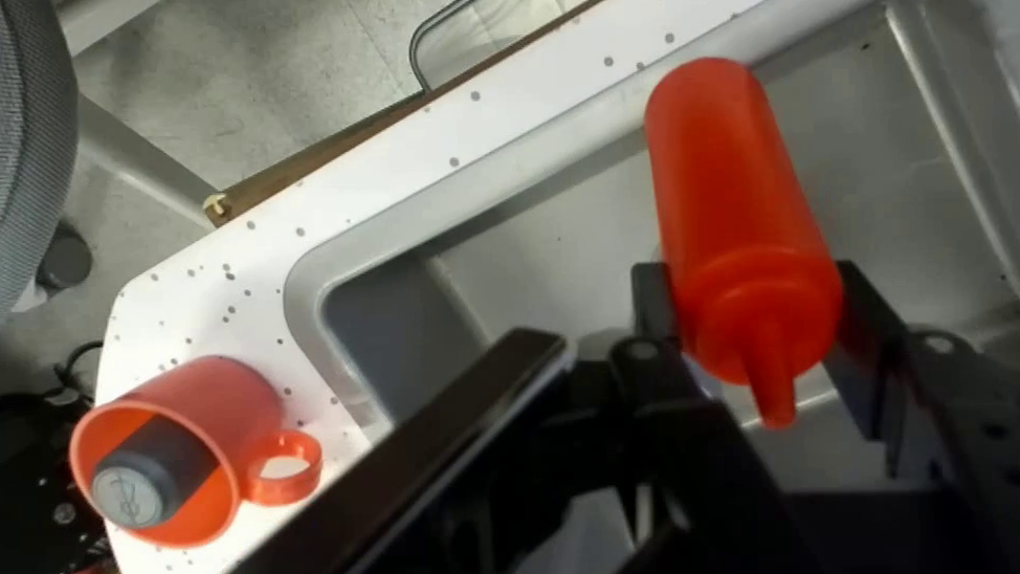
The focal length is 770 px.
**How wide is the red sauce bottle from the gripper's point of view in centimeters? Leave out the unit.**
3

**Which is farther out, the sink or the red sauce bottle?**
sink

